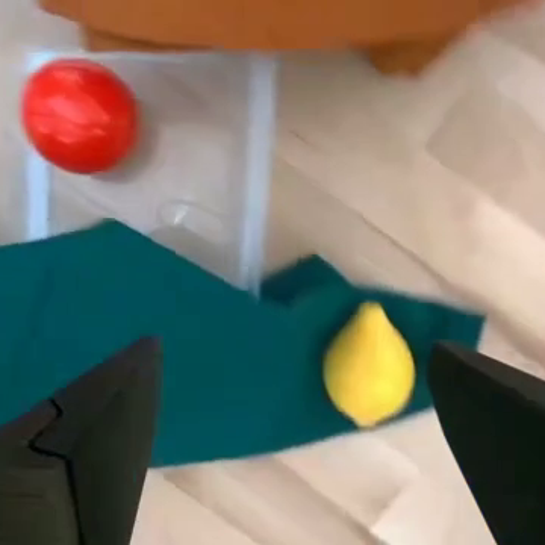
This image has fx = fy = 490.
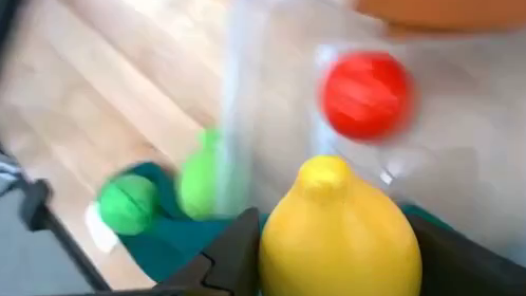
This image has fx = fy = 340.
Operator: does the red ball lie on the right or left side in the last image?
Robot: right
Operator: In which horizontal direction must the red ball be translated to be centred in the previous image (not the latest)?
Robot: right
